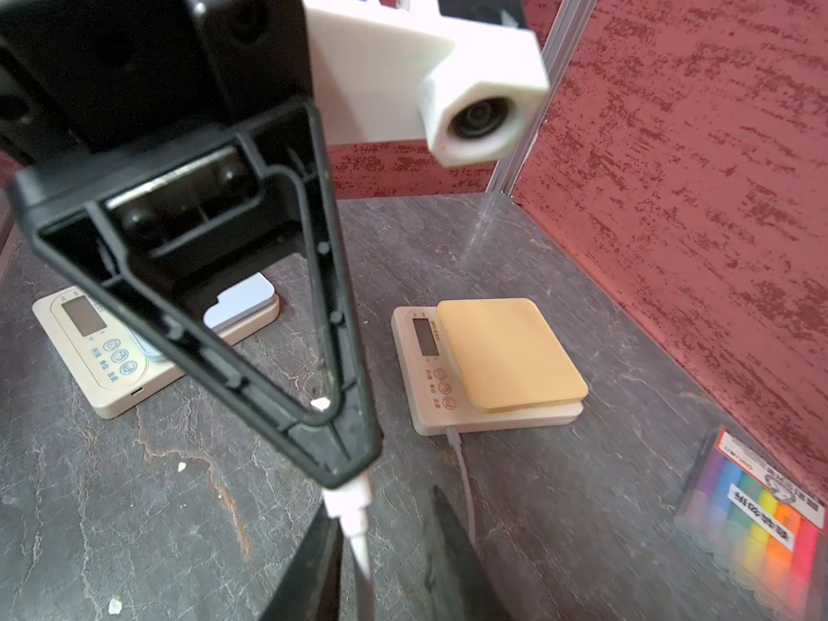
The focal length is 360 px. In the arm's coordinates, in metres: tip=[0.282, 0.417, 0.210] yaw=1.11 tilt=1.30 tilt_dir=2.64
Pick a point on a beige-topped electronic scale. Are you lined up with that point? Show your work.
Beige-topped electronic scale: pixel (488, 369)
Spot straight below the gripper: below the image
Offset right in the image ≈ 0.130 m
Offset up in the image ≈ 0.183 m
Image right, in the arm's axes = (cos(yaw), sin(yaw)) = (cos(1.11), sin(1.11)) = (0.445, 0.896)
Image up, in the arm's axes = (-sin(yaw), cos(yaw)) = (-0.896, 0.445)
Move = offset right × image right + offset up × image up = 0.130 × (0.445, 0.896) + 0.183 × (-0.896, 0.445) = (-0.106, 0.198) m
Goal = tip + move = (0.282, 0.417) + (-0.106, 0.198) = (0.176, 0.615) m
Distance to move = √((-0.106)² + 0.198²) = 0.225 m
Lined up (within 0.02 m)? 0.225 ≥ 0.02, so no
